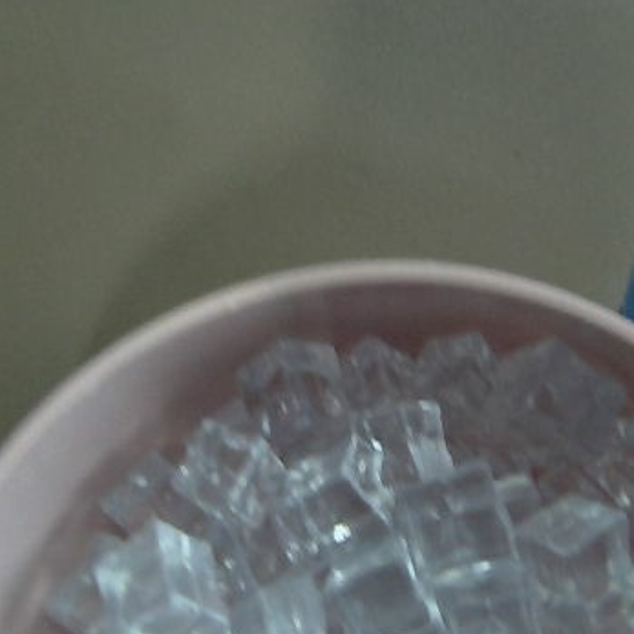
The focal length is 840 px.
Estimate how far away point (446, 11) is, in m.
0.27
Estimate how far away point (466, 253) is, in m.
0.27
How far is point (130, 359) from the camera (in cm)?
16.8
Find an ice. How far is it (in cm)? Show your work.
Pixel: (572, 545)
Edges: (564, 499), (589, 607)
Size in the image = sqrt((589 - 564)**2 + (607 - 499)**2) = 111 px
Physical size ~ 2.7 cm
Distance = focal length * physical size / size in the image = 840 * 2.7 / 111 = 20.4 cm
